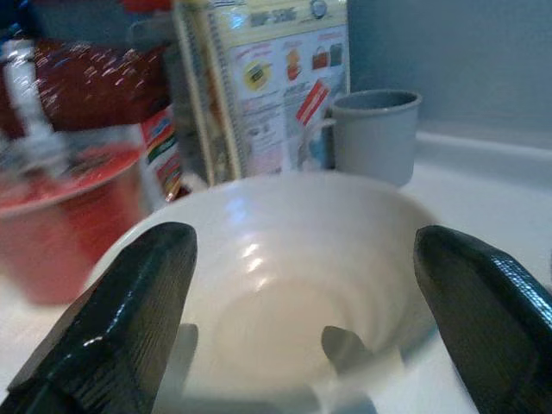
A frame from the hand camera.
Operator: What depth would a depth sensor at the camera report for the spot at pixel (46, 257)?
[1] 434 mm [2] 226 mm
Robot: 2
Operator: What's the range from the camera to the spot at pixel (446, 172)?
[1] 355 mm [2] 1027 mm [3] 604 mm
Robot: 1
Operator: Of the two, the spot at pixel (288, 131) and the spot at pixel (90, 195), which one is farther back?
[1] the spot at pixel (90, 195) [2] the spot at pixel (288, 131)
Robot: 2
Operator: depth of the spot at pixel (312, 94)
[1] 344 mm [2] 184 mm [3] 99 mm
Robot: 1
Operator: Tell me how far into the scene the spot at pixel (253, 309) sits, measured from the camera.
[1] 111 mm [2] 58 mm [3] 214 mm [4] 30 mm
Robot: 3
